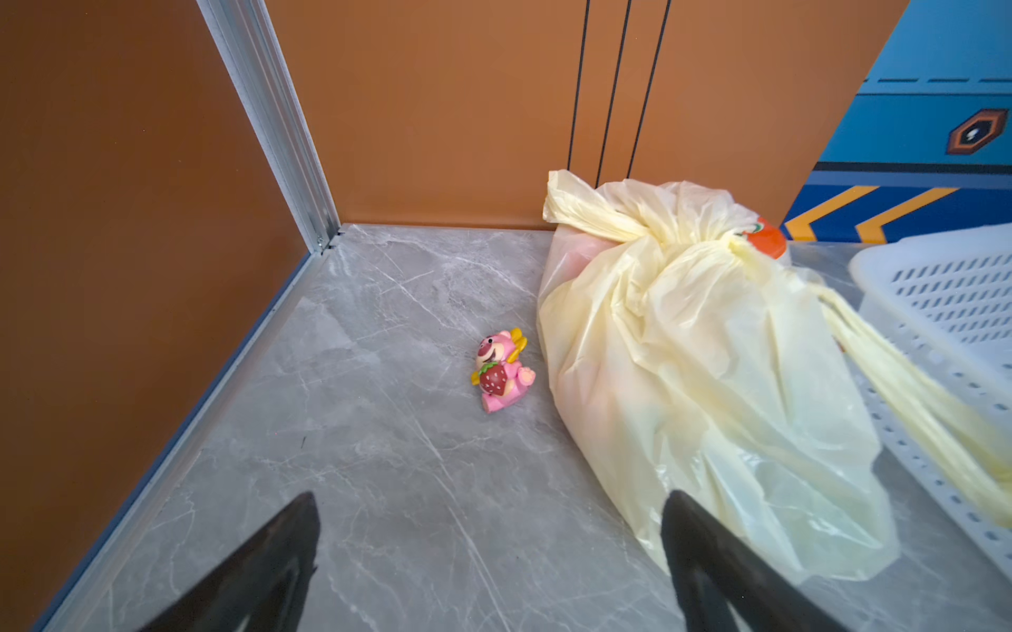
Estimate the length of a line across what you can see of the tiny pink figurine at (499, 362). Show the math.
Physical size ≈ 5.2 cm
Edges: (489, 337), (516, 401)
Size in pixels = √((516 − 489)² + (401 − 337)²) = 69 px
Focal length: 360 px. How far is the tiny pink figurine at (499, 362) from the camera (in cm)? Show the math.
Distance = focal length × physical size / size in pixels = 360 × 5.2 / 69 = 27.1 cm
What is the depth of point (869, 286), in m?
0.233
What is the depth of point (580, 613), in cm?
20.3
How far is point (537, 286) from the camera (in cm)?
38.9
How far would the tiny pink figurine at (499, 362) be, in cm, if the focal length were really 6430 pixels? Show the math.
Distance = focal length × physical size / size in pixels = 6430 × 5.2 / 69 = 484.6 cm
